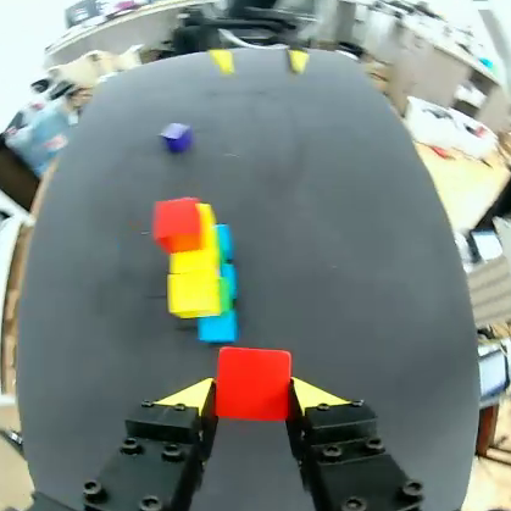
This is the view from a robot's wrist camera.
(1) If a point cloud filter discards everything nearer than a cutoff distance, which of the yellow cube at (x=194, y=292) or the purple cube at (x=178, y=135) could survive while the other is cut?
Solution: the purple cube
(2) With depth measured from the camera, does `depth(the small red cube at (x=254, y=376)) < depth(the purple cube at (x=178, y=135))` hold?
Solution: yes
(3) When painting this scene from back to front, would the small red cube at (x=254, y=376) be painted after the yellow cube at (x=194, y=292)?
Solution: yes
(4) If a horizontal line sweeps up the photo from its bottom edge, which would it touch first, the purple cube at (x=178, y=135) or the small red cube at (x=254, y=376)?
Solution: the small red cube
